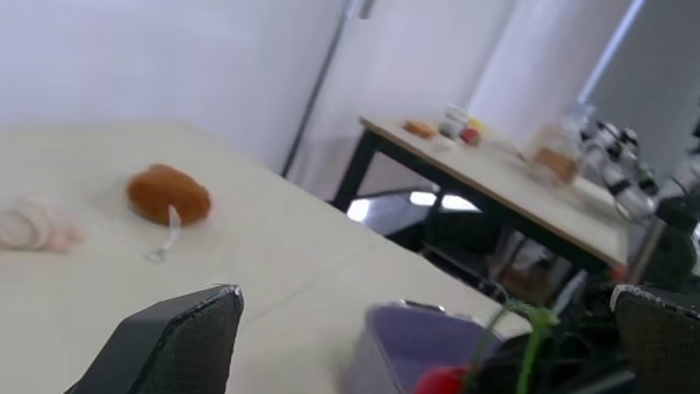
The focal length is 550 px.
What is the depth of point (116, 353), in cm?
6.9
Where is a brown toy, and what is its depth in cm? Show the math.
Location: (159, 187)
Edges: (131, 179), (204, 216)
Size in pixels = √((204 - 131)² + (216 - 179)²) = 82 px
True size ≈ 7.9 cm
Distance from the camera = focal length × true size / size in pixels = 550 × 7.9 / 82 = 53.0 cm
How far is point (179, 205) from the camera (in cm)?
55.1
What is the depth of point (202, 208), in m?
0.57
